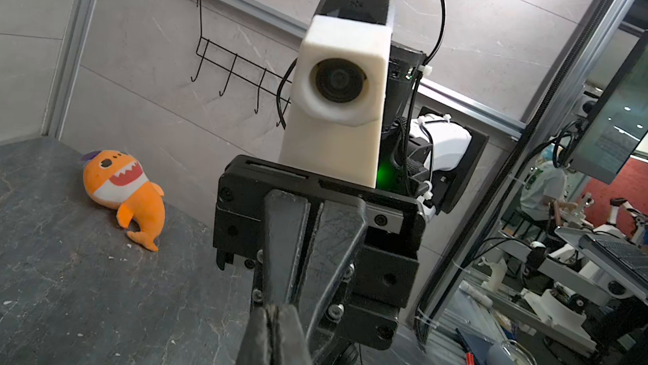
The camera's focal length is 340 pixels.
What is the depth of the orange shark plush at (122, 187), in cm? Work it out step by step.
Physical size ~ 21.3 cm
Edges: (89, 153), (162, 230)
Size in pixels = sqrt((162 - 89)**2 + (230 - 153)**2) = 106 px
Distance = focal length * physical size / size in pixels = 340 * 21.3 / 106 = 68.3 cm
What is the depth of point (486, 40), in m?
0.69
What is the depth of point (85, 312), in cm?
49.4
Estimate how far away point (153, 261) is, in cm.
63.9
